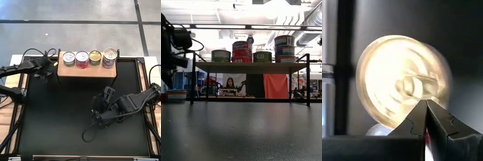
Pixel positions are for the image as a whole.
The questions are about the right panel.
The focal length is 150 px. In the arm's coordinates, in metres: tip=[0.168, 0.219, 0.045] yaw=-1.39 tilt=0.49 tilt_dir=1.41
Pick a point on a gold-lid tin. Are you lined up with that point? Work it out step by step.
Gold-lid tin: at (399, 80)
Spot straight below the gripper: (445, 90)
Offset right in the image ≈ -0.024 m
Offset up in the image ≈ 0.018 m
Image right, in the arm's axes = (cos(yaw), sin(yaw)) = (cos(-1.39), sin(-1.39)) = (0.180, -0.984)
Image up, in the arm's axes = (-sin(yaw), cos(yaw)) = (0.984, 0.180)
Move = offset right × image right + offset up × image up = -0.024 × (0.180, -0.984) + 0.018 × (0.984, 0.180) = (0.013, 0.027) m
New position = tip + move = (0.168, 0.219) + (0.013, 0.027) = (0.181, 0.246) m
Length of the move = √(0.013² + 0.027²) = 0.030 m
Lined up (within 0.02 m)? 0.030 ≥ 0.02, so no
